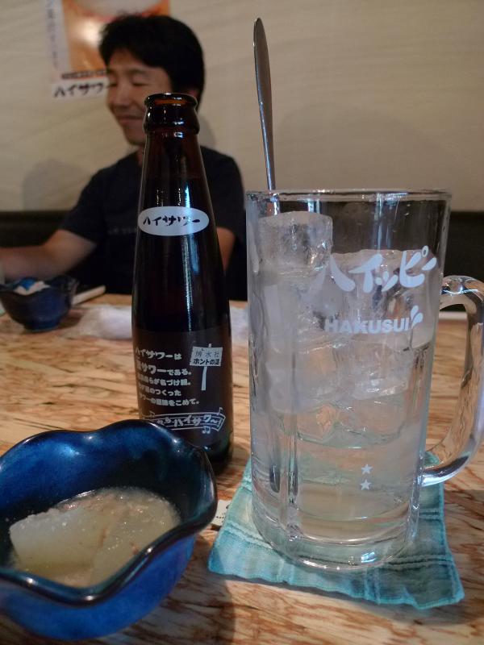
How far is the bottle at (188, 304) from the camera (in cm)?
25.0
